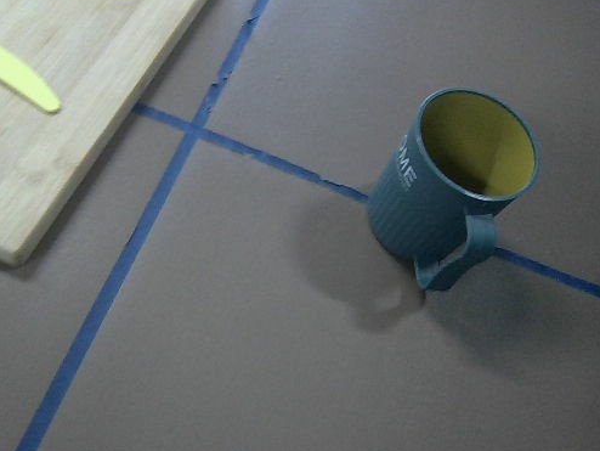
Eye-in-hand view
Prompt: Which is farther from the spot the photo was taken from, the point at [569, 44] or the point at [457, 385]?
Response: point at [569, 44]

Prompt: What depth does the camera see the point at [578, 304] at, in cm? A rough figure will do. Just the number.
Response: 43

Prompt: What's the z-distance of the point at [362, 432] from the camera, in cm? A rough figure will do. Just the number.
Response: 35

Prompt: From the camera, how far is the point at [440, 347], in cm? A rough figure will do. Just the number.
Response: 39

Prompt: For this photo, is the point at [43, 127] or the point at [595, 17] closer to the camera?
Response: point at [43, 127]

Prompt: Please compute the straight-line distance between the point at [569, 44] and the point at [362, 432]. (in cm) A rough figure will do. Just the number.
Response: 45

Prompt: Quick check: how far is the point at [43, 127] from the point at [440, 347], in cm? A rough figure will do. Just the number.
Response: 30

